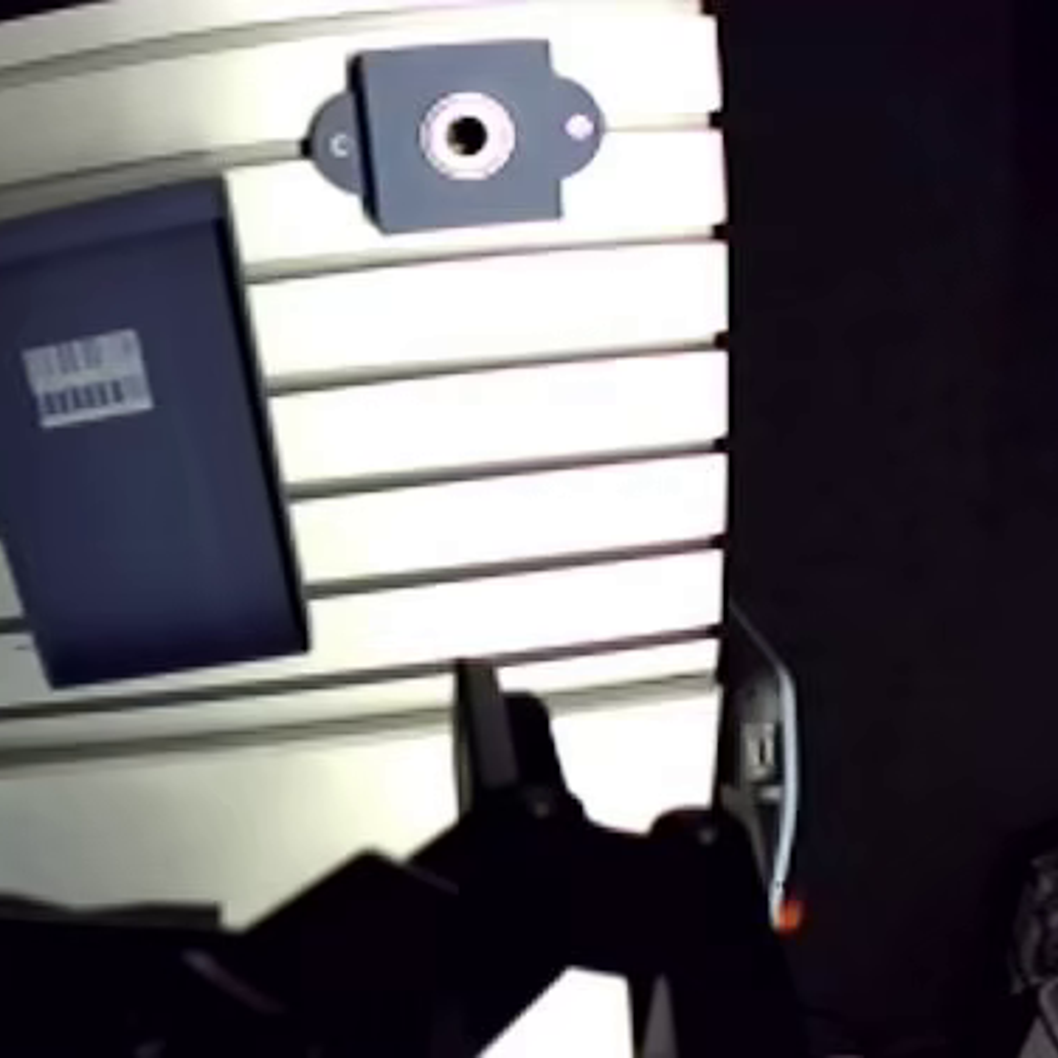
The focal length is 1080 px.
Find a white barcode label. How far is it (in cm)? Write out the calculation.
Position in the image: (85, 372)
Edges: (79, 338), (95, 418)
Span in pixels = √((95 - 79)² + (418 - 338)²) = 82 px
Physical span ≈ 3.5 cm
Depth = focal length × physical span / span in pixels = 1080 × 3.5 / 82 = 46.1 cm
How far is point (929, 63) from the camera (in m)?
1.276
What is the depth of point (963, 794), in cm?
185.4
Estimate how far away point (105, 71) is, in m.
0.394
